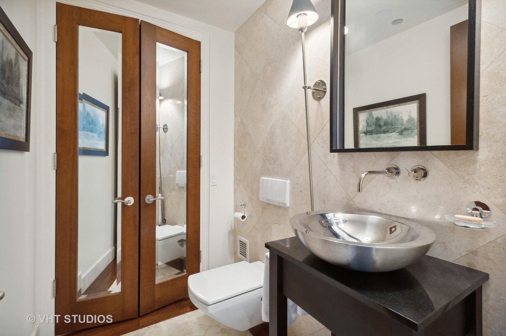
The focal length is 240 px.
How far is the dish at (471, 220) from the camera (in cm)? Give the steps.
Endpoints: (445, 219), (490, 212)
True size ≈ 14.2 cm
Size in pixels = sqrt((490 - 445)^2 + (219 - 212)^2) = 46 px
Distance from the camera = focal length * true size / size in pixels = 240 * 14.2 / 46 = 74.1 cm
